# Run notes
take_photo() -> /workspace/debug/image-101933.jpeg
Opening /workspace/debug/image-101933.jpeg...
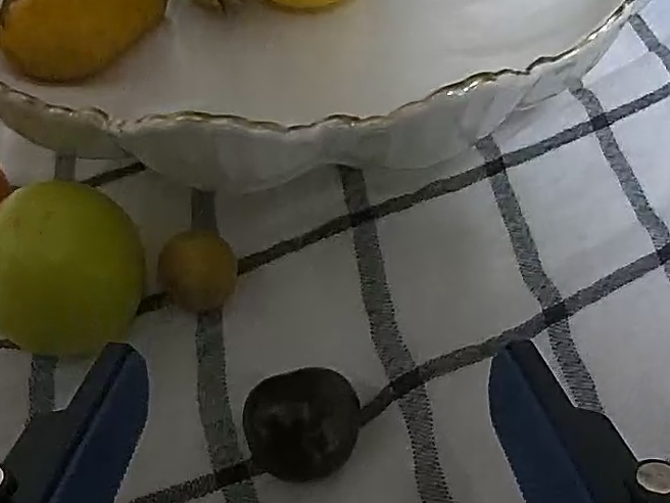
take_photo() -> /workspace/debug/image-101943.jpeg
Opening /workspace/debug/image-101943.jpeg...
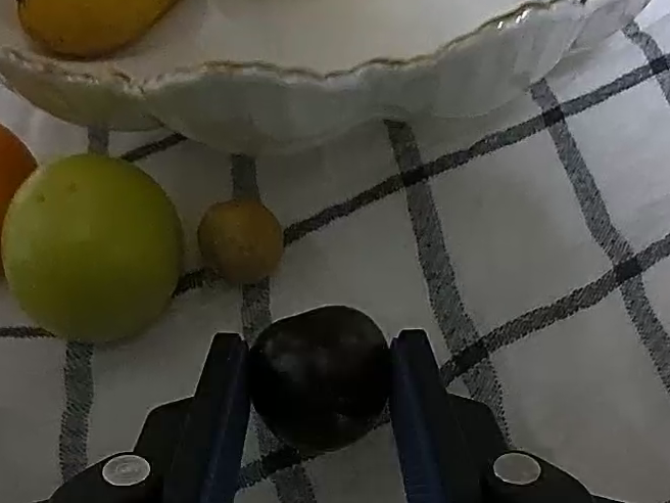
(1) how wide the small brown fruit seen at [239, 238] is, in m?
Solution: 0.022 metres
